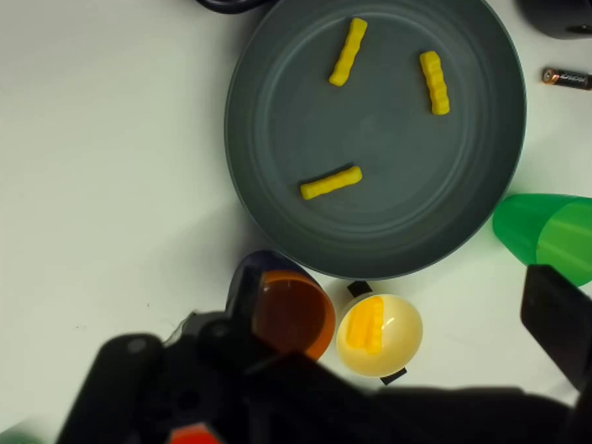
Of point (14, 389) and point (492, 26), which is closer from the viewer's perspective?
point (492, 26)

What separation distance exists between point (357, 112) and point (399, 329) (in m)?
0.206

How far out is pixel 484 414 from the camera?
9.0 cm

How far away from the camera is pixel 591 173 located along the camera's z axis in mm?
472

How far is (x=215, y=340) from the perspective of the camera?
11.2 centimetres

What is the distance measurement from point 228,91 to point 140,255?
15.7 cm

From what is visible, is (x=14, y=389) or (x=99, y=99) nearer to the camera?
(x=99, y=99)

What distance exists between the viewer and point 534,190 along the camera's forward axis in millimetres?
463

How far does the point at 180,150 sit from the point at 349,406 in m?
0.332

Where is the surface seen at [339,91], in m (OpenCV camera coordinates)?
(0.036, -0.108, 0.396)

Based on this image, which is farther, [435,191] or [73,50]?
[435,191]

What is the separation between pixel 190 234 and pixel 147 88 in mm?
122

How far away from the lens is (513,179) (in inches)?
17.93

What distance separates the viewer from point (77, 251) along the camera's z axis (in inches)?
15.42

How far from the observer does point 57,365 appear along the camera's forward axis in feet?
1.359

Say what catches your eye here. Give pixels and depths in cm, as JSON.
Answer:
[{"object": "green cup", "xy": [575, 238], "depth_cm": 42.9}, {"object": "small white bowl", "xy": [401, 333], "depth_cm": 45.2}, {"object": "gray plate", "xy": [382, 137], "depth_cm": 41.4}]

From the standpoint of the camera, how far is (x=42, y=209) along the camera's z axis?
37.8 cm

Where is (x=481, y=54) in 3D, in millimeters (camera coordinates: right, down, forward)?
(154, -139, 397)
